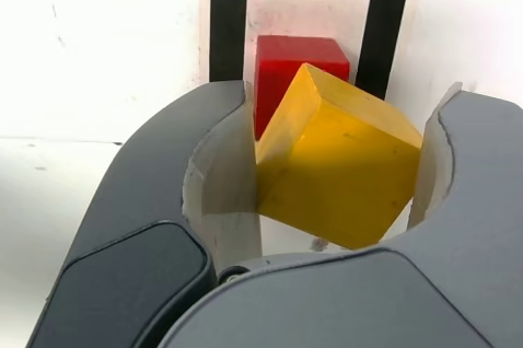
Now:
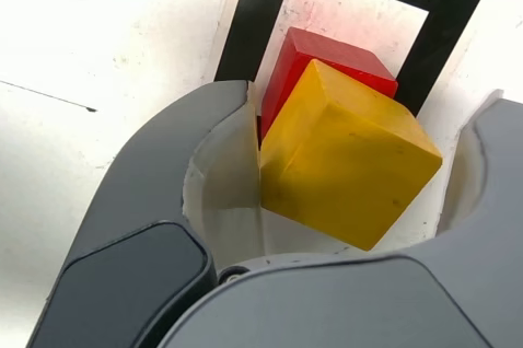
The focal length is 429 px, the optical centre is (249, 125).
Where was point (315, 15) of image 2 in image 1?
[276, 21]
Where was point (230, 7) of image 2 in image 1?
[204, 33]
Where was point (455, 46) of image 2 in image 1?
[403, 14]
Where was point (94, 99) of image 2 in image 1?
[117, 134]
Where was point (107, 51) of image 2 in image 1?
[118, 94]
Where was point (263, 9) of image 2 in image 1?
[232, 27]
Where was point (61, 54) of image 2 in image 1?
[83, 105]
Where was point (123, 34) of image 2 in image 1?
[126, 77]
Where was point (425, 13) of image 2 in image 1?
out of view
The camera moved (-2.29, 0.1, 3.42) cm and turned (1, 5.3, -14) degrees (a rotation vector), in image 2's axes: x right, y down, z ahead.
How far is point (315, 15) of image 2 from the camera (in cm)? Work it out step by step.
In image 1: (276, 21)
Lens distortion: small
Without the rotation = (276, 21) rotated by (-1, -5.3, 14) degrees = (260, 34)
Disparity in x = 260 - 315 = -55 px
Pixels from centre = 260 - 249 = 11 px
Depth = (focal length × move right - pixels from centre × move ahead) / disparity = (429 × (-2.29) - 11 × 3.42) / (-55) = (-982.41 - 37.62) / (-55) = -1020.03 / (-55) = 18.5 cm
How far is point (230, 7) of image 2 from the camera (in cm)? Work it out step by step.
In image 1: (204, 33)
Lens distortion: small
Without the rotation = (204, 33) rotated by (-1, -5.3, 14) degrees = (187, 27)
Disparity in x = 187 - 230 = -43 px
Pixels from centre = 187 - 249 = -62 px
Depth = (focal length × move right - pixels from centre × move ahead) / disparity = (429 × (-2.29) - (-62) × 3.42) / (-43) = (-982.41 - (-212.04)) / (-43) = -770.37 / (-43) = 17.9 cm
